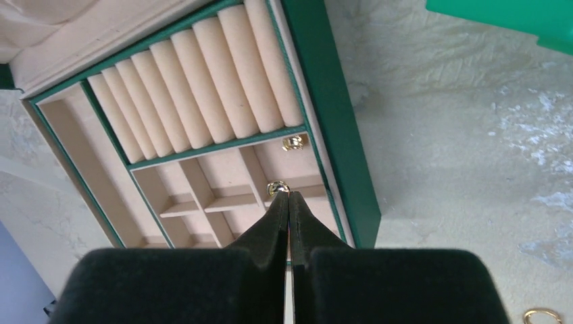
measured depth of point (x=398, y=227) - 8.5 in.
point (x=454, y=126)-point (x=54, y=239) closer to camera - Point (x=454, y=126).
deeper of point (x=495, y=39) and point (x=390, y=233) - Point (x=390, y=233).
